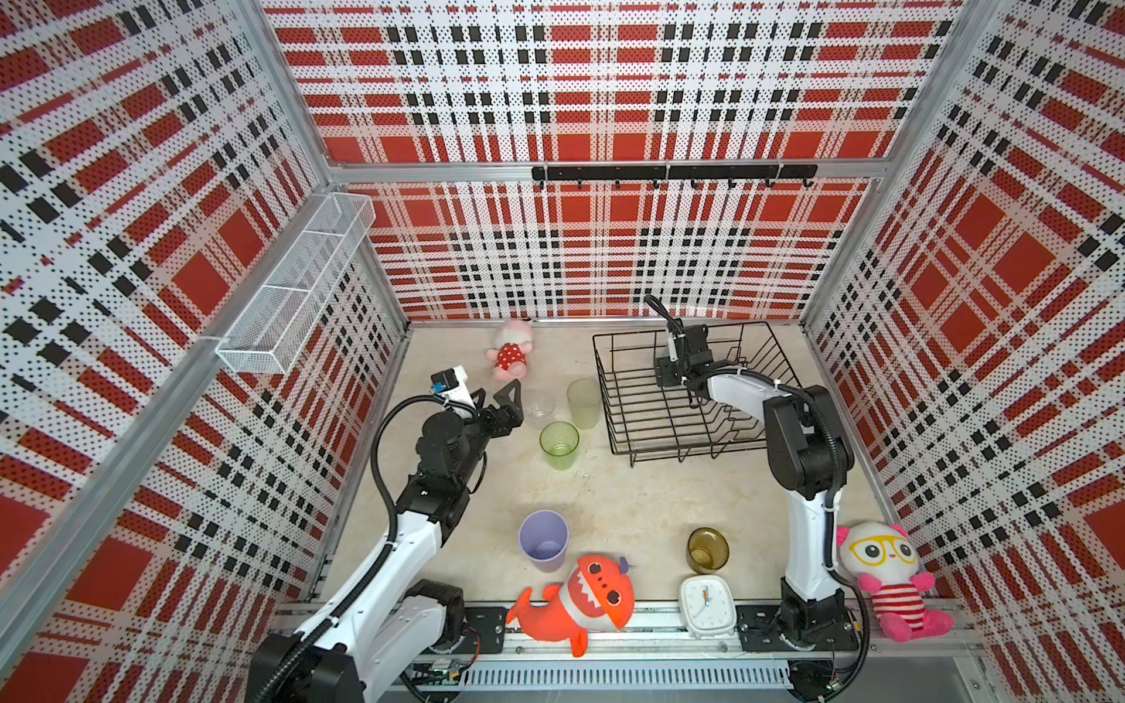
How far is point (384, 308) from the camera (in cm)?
117.9
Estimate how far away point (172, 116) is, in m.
0.592
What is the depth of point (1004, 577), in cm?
69.3
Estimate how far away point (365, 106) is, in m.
0.826
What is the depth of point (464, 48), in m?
0.755
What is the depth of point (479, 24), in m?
0.732
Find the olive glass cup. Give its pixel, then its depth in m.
(707, 551), 0.834 m
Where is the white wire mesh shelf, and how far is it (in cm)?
(270, 333), 70.3 cm
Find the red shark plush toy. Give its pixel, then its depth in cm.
(600, 590), 71.0 cm
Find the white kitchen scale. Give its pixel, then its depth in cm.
(709, 601), 75.1 cm
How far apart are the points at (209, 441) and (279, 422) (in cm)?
14.2
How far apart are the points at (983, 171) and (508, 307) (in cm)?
106.5
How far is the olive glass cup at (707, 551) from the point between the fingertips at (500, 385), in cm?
51.3
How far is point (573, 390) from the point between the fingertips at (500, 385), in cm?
20.9
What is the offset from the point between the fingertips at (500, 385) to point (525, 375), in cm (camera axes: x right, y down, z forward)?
0.4, -0.9, 29.2
